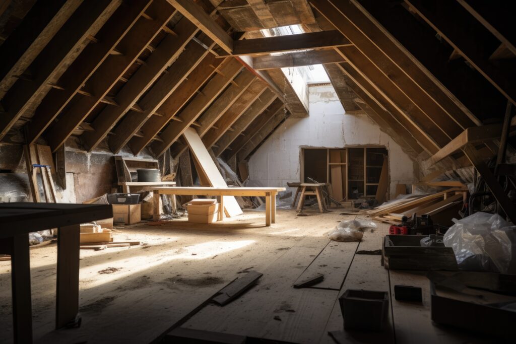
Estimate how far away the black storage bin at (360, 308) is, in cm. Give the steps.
Opposite edges: (340, 308), (389, 308)
Real size ~ 24.1 cm
Apparent size = 389 - 340 = 49 px
Focal length ~ 360 px
Depth = focal length * real size / apparent size = 360 * 24.1 / 49 = 177.1 cm
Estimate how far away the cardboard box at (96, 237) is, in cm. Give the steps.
Opposite edges: (79, 237), (111, 235)
Real size ~ 38.3 cm
Apparent size = sqrt((111 - 79)**2 + (237 - 235)**2) = 32 px
Depth = focal length * real size / apparent size = 360 * 38.3 / 32 = 430.9 cm
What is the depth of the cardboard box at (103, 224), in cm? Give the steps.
Opposite edges: (95, 222), (113, 222)
Real size ~ 26.6 cm
Apparent size = 113 - 95 = 18 px
Depth = focal length * real size / apparent size = 360 * 26.6 / 18 = 532.0 cm
